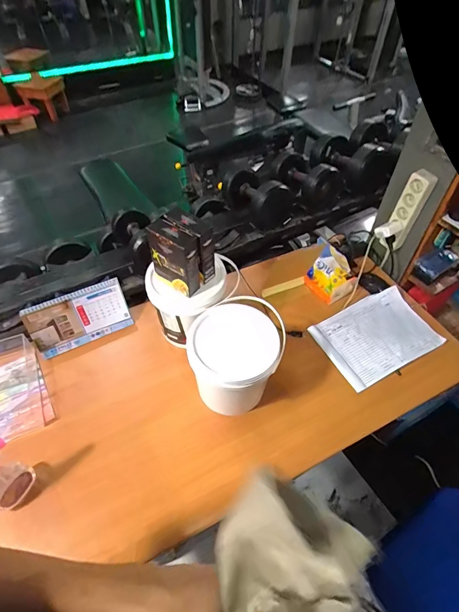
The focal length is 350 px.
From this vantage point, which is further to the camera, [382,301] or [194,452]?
[382,301]

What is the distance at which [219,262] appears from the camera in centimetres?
87.0

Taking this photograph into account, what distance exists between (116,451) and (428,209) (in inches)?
42.05

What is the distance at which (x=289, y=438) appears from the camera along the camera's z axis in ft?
2.70

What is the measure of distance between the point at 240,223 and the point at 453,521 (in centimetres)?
111.0

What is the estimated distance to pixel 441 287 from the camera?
3.775 ft

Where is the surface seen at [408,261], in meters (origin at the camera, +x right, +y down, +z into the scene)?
(0.601, -0.150, 1.176)

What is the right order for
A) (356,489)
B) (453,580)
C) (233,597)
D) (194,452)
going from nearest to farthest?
(233,597) → (194,452) → (453,580) → (356,489)

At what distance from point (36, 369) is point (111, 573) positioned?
0.74m

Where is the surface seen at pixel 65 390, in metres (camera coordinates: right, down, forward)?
(-0.420, 0.216, 0.897)

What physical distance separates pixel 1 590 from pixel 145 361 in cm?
65.5

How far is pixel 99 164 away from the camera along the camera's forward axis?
2552 mm

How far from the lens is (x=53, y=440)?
2.653 ft

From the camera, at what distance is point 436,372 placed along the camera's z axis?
0.97 metres

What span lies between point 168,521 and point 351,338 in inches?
25.84

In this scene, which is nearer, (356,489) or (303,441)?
(303,441)

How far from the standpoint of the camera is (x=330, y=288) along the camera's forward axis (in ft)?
3.53

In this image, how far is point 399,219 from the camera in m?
1.09

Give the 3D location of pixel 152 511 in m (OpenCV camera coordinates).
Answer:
(-0.161, 0.429, 0.733)

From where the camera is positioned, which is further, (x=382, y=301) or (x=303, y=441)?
(x=382, y=301)

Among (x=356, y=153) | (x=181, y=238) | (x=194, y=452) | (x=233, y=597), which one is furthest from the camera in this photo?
(x=356, y=153)

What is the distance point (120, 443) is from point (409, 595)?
0.87 meters

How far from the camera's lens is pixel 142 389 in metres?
0.90
